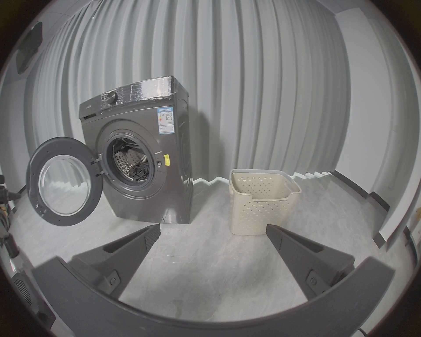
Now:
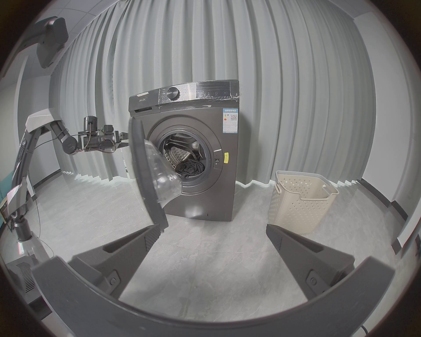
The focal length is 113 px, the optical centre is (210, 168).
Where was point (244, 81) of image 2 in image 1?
[202, 78]
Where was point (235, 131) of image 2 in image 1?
[172, 131]
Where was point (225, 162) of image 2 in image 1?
[167, 164]
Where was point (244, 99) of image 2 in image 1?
[202, 97]
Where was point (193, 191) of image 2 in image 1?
[144, 195]
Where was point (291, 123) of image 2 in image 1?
[253, 118]
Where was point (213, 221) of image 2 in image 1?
[172, 224]
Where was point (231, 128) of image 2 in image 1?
[167, 129]
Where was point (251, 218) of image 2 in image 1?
[211, 219]
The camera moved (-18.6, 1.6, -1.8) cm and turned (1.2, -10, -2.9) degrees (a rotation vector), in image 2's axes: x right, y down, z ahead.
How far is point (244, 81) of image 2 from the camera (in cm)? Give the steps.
Same point in image 1: (202, 78)
Lens distortion: too large to triangulate
Estimated depth ≈ 78.6 cm
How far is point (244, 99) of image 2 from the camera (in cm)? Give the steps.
Same point in image 1: (202, 97)
Lens distortion: too large to triangulate
Estimated depth ≈ 85.5 cm
